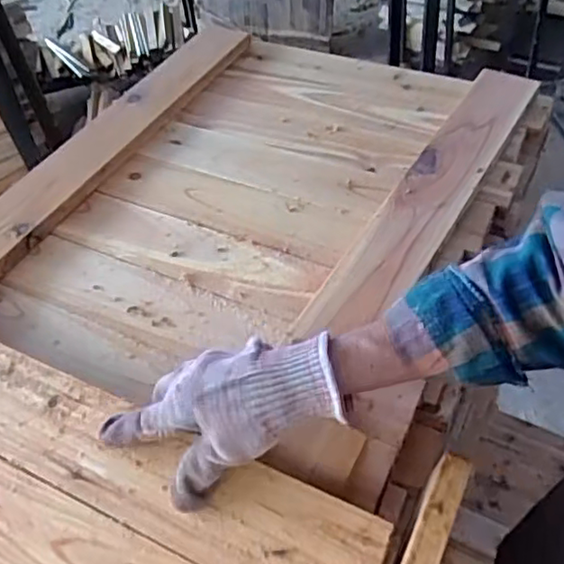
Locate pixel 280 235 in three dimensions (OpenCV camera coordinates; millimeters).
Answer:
(-1, -49, 635)

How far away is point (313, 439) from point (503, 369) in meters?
0.145

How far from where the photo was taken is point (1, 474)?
17.68 inches

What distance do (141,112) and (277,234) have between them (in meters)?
0.297

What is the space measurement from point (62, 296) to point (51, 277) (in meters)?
0.030

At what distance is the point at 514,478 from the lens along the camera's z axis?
1222mm

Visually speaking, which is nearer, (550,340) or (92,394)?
(550,340)

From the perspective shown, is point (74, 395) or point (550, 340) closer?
point (550, 340)

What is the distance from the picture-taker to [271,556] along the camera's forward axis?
39.9cm

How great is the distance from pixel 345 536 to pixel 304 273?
0.847 feet

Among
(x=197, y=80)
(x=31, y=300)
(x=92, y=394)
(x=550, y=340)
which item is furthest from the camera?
(x=197, y=80)

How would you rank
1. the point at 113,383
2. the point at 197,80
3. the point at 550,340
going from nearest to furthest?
the point at 550,340
the point at 113,383
the point at 197,80

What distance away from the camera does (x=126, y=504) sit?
42.8cm

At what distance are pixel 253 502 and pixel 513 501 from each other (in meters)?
0.943

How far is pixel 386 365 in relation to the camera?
0.406 meters

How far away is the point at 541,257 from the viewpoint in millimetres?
377

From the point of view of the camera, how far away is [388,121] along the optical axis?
2.460 ft

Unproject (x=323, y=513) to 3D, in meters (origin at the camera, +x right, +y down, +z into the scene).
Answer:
(0.027, 0.146, 0.413)

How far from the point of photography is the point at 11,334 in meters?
0.578

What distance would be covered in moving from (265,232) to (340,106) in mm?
241

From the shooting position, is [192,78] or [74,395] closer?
[74,395]

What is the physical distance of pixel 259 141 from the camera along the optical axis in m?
0.744

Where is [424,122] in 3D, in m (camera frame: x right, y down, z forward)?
(0.172, -0.193, 0.734)
